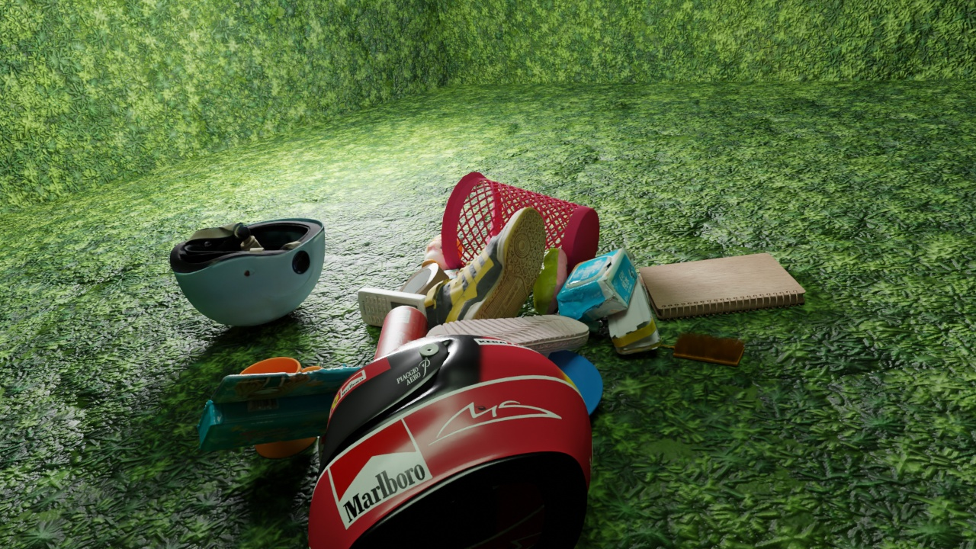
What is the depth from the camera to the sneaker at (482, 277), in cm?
104.1
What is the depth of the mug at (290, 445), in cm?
85.8
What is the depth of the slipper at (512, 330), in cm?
88.3
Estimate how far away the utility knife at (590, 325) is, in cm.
103.7
